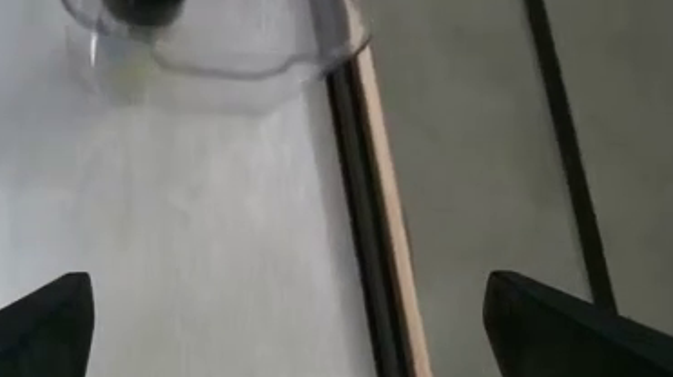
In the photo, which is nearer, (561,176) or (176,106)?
(176,106)

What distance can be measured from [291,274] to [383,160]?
10.4 cm

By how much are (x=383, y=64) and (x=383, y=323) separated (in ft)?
3.829

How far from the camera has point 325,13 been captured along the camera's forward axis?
1.453 ft

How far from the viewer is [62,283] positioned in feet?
0.309

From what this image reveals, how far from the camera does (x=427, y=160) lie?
4.838 ft

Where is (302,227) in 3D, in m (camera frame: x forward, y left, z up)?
(0.402, 0.024, -0.027)

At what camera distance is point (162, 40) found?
0.302m

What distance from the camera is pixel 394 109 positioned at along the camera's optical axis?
1.474 meters

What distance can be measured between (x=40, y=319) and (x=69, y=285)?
15 millimetres

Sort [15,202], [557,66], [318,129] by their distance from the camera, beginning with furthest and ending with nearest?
1. [557,66]
2. [318,129]
3. [15,202]

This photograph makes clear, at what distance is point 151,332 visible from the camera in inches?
13.50

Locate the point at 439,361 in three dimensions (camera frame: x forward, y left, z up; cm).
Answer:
(135.7, -22.6, -38.8)

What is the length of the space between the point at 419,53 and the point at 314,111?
1.178 meters

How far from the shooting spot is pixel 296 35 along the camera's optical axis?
0.439 metres

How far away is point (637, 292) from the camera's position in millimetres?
1640

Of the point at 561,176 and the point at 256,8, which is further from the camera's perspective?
the point at 561,176

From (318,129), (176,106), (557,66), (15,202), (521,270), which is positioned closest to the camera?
(15,202)

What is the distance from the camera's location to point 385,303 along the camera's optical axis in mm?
400

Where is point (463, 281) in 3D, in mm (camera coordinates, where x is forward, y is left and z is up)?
(1435, -290, -220)

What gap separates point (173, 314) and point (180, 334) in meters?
0.013

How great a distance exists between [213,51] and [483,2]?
142.9 centimetres
